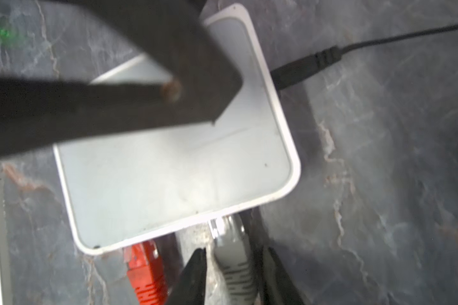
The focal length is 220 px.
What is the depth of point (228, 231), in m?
0.089
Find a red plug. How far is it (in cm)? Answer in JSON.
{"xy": [145, 268], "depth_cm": 9.7}
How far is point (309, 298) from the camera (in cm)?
9.3
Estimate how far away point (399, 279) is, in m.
0.085
